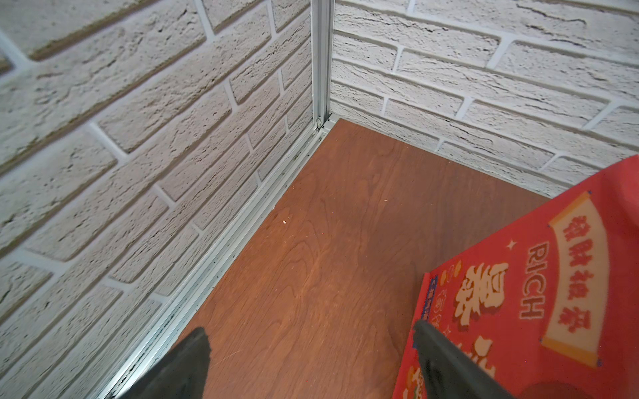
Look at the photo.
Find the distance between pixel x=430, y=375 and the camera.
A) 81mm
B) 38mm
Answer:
A)
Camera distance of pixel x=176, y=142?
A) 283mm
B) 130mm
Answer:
A)
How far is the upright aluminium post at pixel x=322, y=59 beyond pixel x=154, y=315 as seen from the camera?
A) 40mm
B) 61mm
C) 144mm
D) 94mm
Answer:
D)
